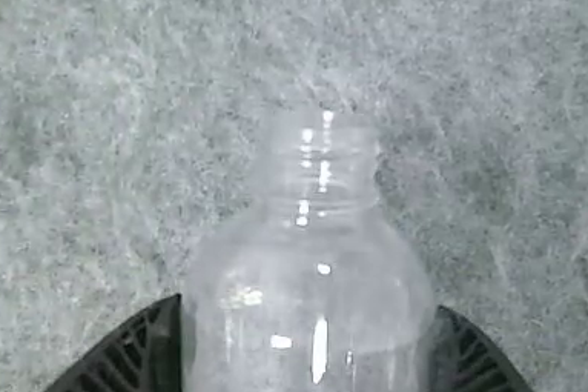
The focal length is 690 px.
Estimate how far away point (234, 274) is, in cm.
13.3
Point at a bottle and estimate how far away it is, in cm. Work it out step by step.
Position in the image: (310, 305)
Edges: (184, 344), (422, 348)
Size in the image = sqrt((422 - 184)^2 + (348 - 344)^2) = 238 px
Real size: about 4.6 cm
Depth = focal length * real size / size in the image = 690 * 4.6 / 238 = 13.3 cm
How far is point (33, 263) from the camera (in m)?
0.18
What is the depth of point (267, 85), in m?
0.18
